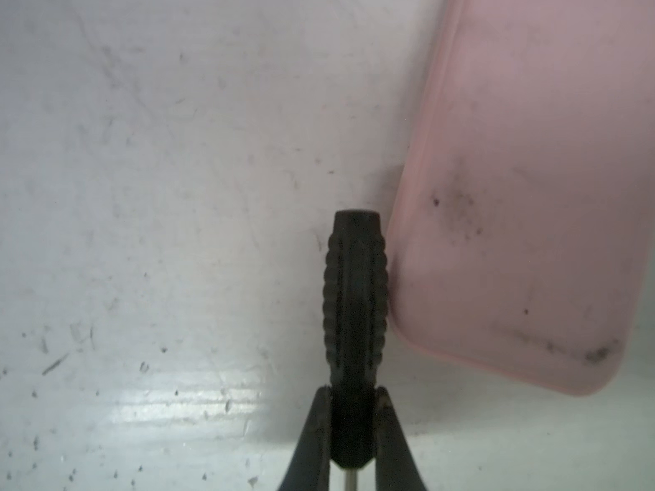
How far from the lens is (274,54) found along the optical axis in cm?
11.4

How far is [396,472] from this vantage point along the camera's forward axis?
0.06 meters

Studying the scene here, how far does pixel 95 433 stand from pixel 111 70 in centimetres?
12.9

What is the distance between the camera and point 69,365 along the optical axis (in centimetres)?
11.5

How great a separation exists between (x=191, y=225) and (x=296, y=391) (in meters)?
0.07

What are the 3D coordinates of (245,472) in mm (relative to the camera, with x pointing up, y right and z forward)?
(-84, -32, 116)

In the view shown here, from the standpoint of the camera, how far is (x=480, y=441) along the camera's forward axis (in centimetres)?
11.6

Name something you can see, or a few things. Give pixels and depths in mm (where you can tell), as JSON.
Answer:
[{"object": "pink case", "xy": [539, 189]}, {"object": "screwdriver", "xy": [356, 297], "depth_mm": 81}]

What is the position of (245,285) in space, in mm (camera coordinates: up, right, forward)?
(-15, -32, 114)

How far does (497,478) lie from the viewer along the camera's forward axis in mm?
116

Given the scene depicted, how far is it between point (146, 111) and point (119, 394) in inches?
3.99

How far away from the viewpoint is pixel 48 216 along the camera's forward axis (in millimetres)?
114

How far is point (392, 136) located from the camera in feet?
0.37

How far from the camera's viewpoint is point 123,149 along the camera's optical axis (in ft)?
0.37

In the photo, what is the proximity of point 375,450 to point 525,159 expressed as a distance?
108mm
